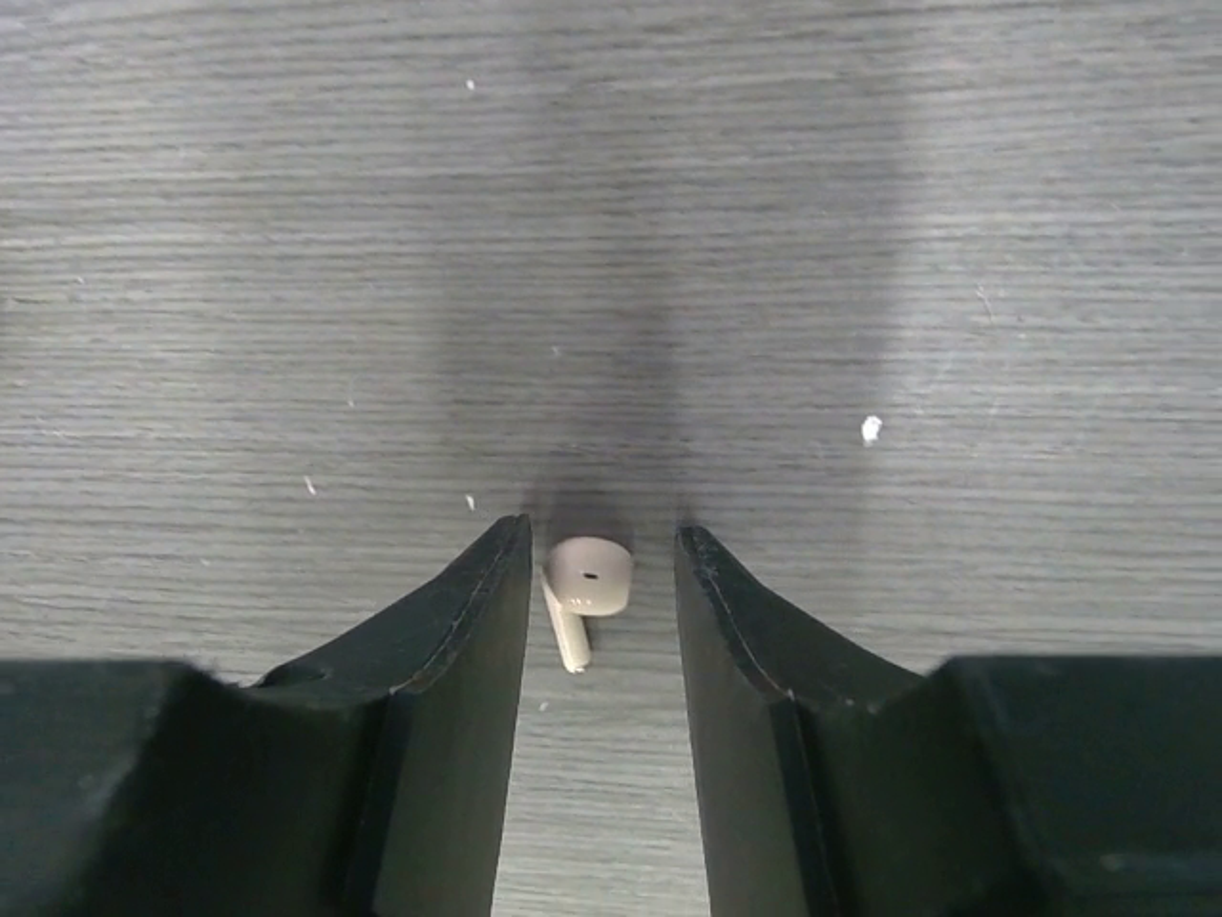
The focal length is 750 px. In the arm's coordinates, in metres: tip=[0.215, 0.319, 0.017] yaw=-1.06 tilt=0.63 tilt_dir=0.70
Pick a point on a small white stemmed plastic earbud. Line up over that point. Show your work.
Small white stemmed plastic earbud: at (587, 572)
Where the gripper would land: (600, 547)
Error right in the image ~ -0.002 m
Error up in the image ~ -0.005 m
Image right, in the arm's axes = (cos(yaw), sin(yaw)) = (cos(-1.06), sin(-1.06)) = (0.489, -0.872)
Image up, in the arm's axes = (-sin(yaw), cos(yaw)) = (0.872, 0.489)
Move = error right * image right + error up * image up = -0.002 * (0.489, -0.872) + (-0.005) * (0.872, 0.489) = (-0.005, -0.001) m
Target = tip + move = (0.215, 0.319) + (-0.005, -0.001) = (0.210, 0.318) m
Distance to move = sqrt((-0.005)**2 + (-0.001)**2) = 0.005 m
Lined up to begin with (within 0.02 m)? 0.005 < 0.02, so yes
